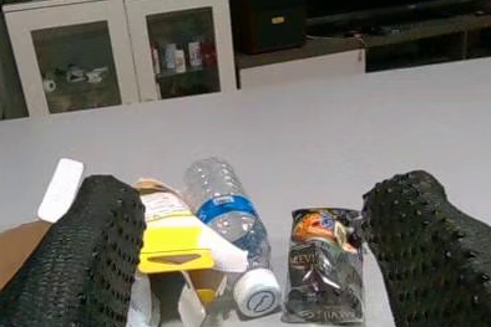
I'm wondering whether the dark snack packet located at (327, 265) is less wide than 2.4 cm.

No.

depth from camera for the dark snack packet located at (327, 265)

Around 31.6 cm.

